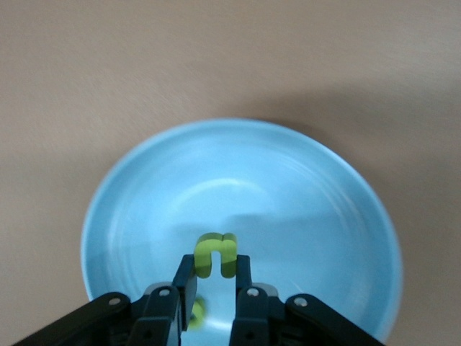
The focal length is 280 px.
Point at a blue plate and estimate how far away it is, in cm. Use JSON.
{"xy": [252, 179], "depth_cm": 18.3}
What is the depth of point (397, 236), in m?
0.186
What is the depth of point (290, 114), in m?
0.177
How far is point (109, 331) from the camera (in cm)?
10.4
